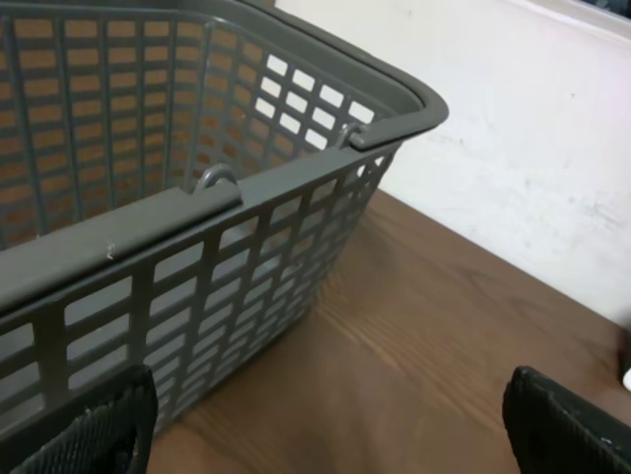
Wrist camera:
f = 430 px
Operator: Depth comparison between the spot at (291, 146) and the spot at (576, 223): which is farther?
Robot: the spot at (576, 223)
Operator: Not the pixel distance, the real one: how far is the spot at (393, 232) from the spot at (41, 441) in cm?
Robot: around 64.3 cm
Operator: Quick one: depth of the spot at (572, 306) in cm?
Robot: around 65.4 cm
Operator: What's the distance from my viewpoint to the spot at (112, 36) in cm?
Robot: around 38.0 cm
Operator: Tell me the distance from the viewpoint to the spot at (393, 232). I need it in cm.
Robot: around 68.3 cm
